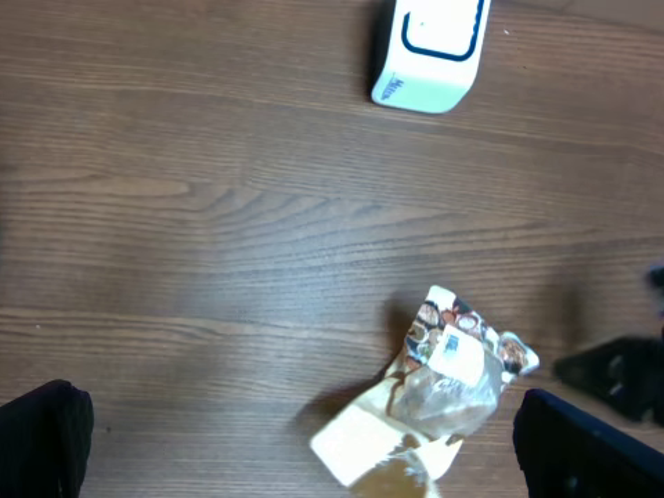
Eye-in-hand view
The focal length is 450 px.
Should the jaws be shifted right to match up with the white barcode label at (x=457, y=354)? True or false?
True
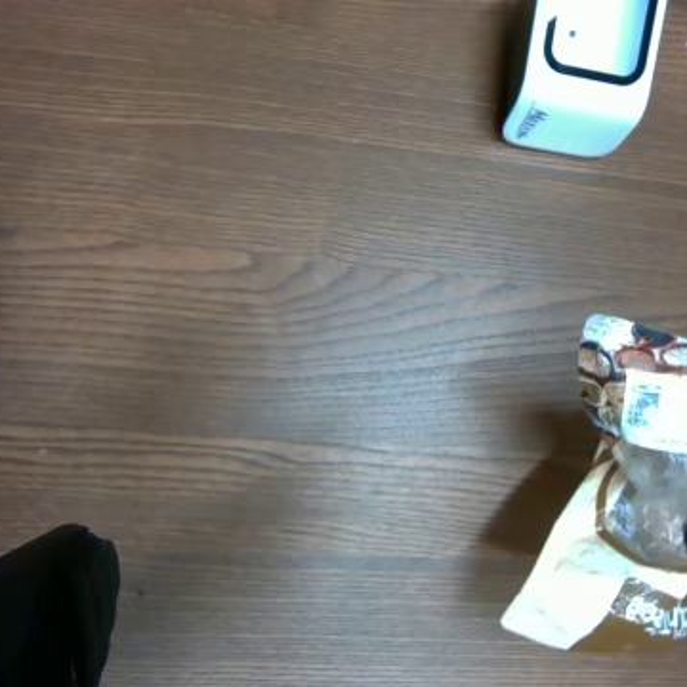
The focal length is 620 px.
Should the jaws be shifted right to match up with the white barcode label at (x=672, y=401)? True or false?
True
